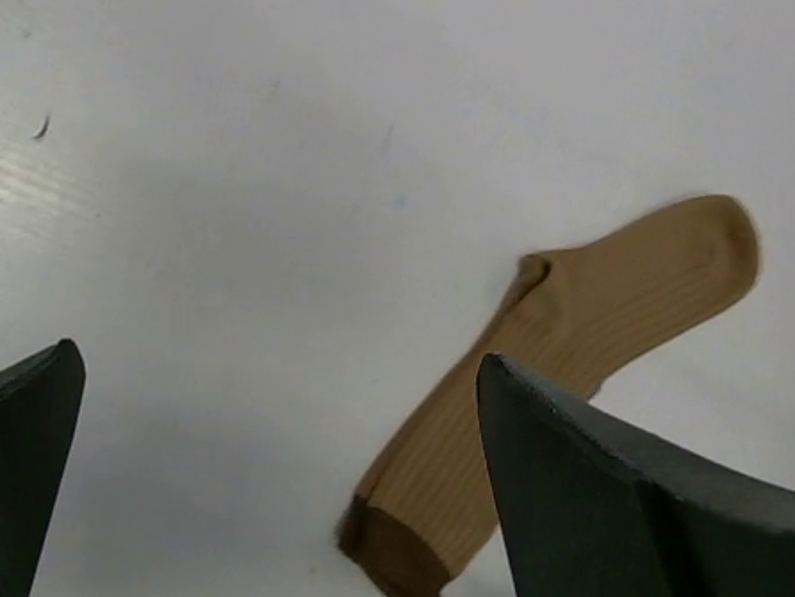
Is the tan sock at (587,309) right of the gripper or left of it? Easy: right.
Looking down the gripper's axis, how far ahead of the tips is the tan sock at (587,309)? Close to 0.164 meters.
